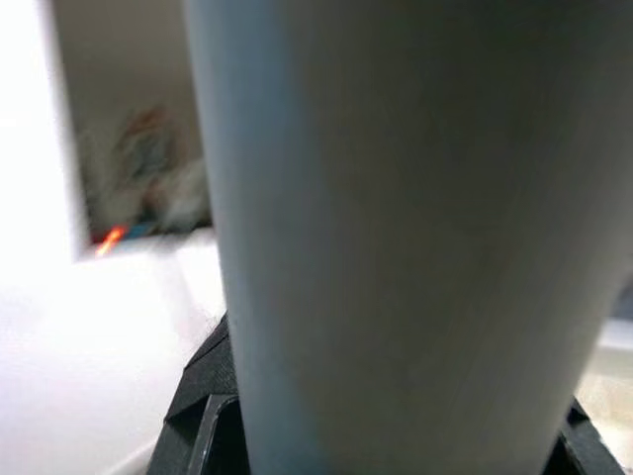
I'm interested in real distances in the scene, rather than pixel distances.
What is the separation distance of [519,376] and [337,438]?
0.027m

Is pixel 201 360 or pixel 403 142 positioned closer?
pixel 403 142

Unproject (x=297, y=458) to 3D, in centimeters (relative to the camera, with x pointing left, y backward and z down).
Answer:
(0.3, -6.5, 3.6)

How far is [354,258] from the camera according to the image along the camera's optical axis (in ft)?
0.167

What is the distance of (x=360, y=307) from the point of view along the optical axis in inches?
1.98

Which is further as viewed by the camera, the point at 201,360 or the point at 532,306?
the point at 201,360

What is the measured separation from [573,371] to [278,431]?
46 millimetres

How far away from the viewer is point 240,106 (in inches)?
1.84

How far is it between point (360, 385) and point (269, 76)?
41 mm

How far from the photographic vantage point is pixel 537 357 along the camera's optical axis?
5.2 cm

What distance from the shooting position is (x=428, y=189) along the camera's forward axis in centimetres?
4.7

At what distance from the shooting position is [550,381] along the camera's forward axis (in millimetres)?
56

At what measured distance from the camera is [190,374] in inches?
3.39

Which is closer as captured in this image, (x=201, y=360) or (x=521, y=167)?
(x=521, y=167)

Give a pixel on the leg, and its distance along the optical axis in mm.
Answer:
[395,217], 47 mm

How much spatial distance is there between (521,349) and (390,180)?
0.091 feet

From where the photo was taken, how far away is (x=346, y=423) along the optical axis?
0.190 ft

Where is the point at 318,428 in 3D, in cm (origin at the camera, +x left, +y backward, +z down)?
(0.0, -6.0, 2.9)
